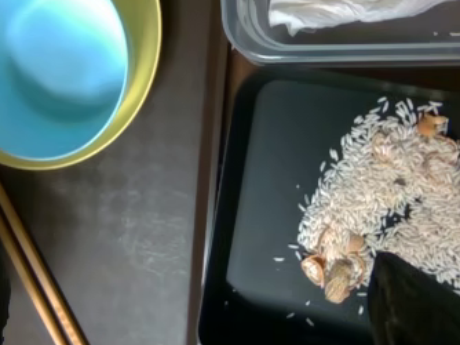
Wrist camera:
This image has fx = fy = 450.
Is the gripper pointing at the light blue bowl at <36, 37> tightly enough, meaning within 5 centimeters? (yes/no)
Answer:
No
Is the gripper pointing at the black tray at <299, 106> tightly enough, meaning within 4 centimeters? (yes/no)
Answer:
No
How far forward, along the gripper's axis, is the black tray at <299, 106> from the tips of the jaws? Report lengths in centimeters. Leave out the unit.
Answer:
18.5
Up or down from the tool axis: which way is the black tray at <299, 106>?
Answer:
down
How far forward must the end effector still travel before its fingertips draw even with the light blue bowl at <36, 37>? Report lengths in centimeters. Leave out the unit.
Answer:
23.2
